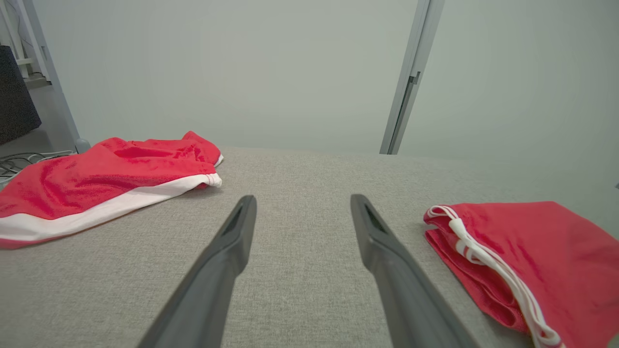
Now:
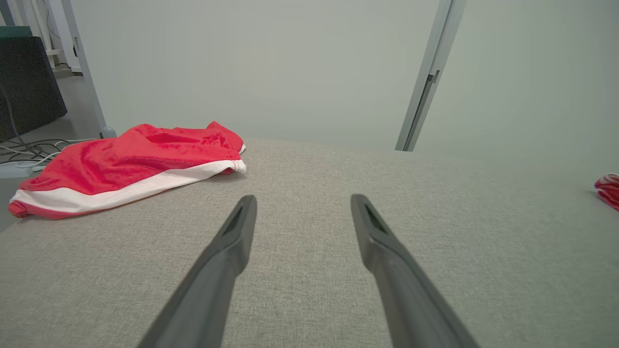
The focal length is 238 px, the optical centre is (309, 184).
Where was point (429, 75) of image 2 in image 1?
[410, 77]
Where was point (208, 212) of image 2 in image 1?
[180, 234]
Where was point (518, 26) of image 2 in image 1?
[495, 26]
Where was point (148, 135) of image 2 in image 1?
[116, 150]
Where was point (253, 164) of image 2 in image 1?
[230, 176]
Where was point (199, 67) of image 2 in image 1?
[175, 74]
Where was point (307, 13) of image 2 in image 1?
[285, 17]
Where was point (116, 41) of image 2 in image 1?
[86, 49]
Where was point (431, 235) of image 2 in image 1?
[417, 245]
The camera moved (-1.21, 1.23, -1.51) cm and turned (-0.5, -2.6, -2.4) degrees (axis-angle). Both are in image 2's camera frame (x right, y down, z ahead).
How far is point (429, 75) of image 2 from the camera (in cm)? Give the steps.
Same point in image 1: (410, 77)
Lens distortion: small
Corrected for the turn = (410, 77) rotated by (0.5, 2.6, 2.4) degrees = (428, 77)
Disparity in y = 77 - 75 = 2 px, too small to triangulate
Estimated depth ≈ 70.1 cm
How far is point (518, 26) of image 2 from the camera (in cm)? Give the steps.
Same point in image 1: (495, 26)
Lens distortion: too large to triangulate
Estimated depth ≈ 61.4 cm
